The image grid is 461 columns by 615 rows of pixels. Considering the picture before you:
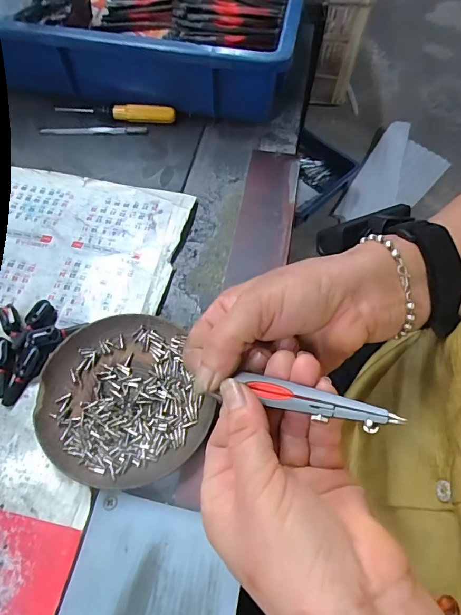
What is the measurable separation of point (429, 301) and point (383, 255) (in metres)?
0.041

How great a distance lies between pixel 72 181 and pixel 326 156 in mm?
1019

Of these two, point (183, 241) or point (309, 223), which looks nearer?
point (183, 241)

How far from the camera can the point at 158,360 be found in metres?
0.296

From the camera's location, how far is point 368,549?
0.167m

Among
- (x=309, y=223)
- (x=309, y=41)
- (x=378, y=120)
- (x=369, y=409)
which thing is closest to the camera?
(x=369, y=409)

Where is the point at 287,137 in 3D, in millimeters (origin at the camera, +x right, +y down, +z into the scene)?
(58, -174, 423)

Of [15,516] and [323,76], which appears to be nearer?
[15,516]

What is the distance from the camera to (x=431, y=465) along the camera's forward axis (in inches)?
10.92

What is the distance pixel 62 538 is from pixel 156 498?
0.058 m

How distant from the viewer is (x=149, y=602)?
0.748ft

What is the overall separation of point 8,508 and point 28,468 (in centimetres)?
2.4

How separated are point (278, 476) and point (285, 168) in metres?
0.301

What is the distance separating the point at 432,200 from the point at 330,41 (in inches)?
23.28

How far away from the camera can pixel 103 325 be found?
302mm

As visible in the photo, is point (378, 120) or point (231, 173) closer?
point (231, 173)

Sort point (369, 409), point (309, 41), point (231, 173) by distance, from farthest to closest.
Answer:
point (309, 41) → point (231, 173) → point (369, 409)

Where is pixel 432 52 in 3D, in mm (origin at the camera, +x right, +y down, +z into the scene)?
(816, -1032, 1675)

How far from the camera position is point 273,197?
0.381 meters

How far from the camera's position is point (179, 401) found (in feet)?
0.924

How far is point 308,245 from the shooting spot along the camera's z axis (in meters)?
1.224

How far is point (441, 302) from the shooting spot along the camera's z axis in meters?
0.253

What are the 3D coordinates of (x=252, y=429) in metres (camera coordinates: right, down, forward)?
(0.010, 0.057, 0.193)
